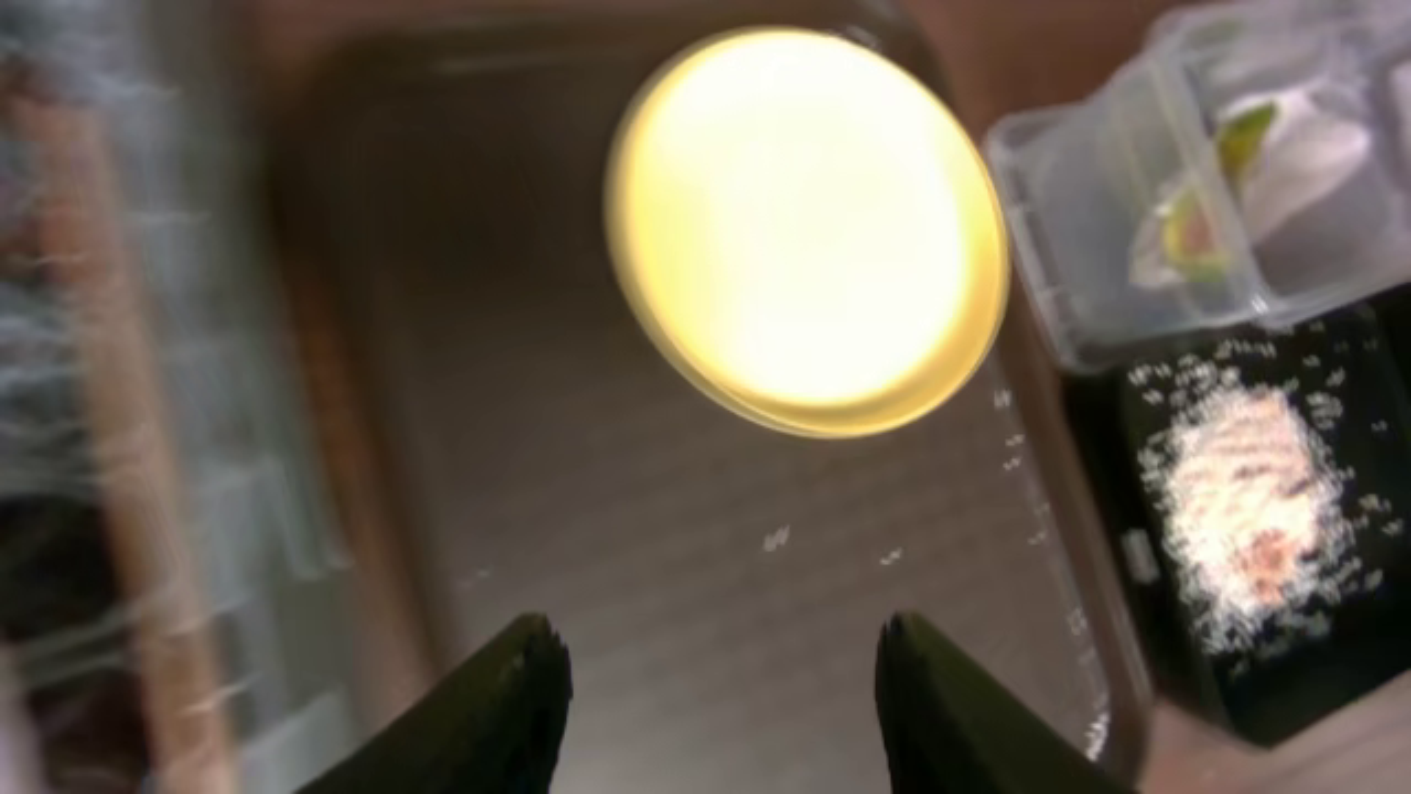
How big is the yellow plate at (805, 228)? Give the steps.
Real size: about 19.0 cm
Opposite edges: (685, 52), (925, 412)
Apparent size = sqrt((925 - 685)^2 + (412 - 52)^2) = 433 px
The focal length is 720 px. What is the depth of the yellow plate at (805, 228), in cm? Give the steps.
Distance from the camera = focal length * real size / apparent size = 720 * 19.0 / 433 = 31.6 cm
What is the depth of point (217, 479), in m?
0.19
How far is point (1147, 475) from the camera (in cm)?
36.4
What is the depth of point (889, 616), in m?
0.31
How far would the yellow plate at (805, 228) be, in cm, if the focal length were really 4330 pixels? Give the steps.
Distance from the camera = focal length * real size / apparent size = 4330 * 19.0 / 433 = 190.0 cm
